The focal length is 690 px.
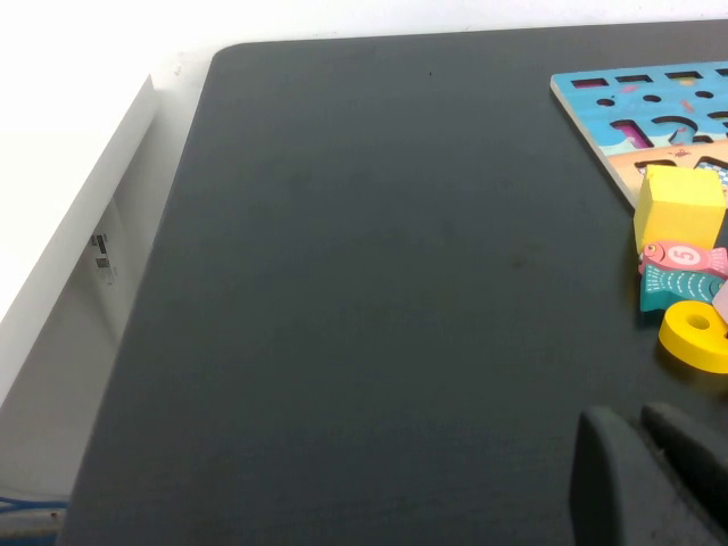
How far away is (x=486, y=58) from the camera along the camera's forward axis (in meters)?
0.581

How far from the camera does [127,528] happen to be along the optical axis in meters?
0.249

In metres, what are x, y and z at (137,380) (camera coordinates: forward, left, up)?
(0.305, 0.101, -0.044)

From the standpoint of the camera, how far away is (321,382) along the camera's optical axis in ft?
0.992

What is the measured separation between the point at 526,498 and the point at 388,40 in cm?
46.5

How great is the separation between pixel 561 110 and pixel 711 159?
0.374 feet

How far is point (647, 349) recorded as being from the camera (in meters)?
0.315

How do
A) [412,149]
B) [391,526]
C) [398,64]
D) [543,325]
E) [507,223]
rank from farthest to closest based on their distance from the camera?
[398,64] > [412,149] > [507,223] > [543,325] > [391,526]

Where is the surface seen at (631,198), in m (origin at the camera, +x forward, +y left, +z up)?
(0.406, -0.155, 0.047)

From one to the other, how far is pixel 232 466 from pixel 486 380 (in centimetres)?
11.3

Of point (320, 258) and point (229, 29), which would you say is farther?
point (229, 29)

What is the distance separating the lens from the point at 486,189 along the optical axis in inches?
16.66

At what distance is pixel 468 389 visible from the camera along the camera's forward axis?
0.299 meters

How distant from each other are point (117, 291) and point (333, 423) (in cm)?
51.0

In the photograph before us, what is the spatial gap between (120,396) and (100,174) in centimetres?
24.7

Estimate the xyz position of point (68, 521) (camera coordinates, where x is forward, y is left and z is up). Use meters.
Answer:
(0.251, 0.107, -0.087)

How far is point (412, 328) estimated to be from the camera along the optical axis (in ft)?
1.076

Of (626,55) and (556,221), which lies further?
(626,55)

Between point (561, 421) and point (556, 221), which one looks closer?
point (561, 421)

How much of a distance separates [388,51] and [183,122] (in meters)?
0.206

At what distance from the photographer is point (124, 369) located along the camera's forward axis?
0.311 m

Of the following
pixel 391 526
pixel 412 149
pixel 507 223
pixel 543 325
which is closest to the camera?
pixel 391 526

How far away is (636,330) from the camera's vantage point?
326 mm
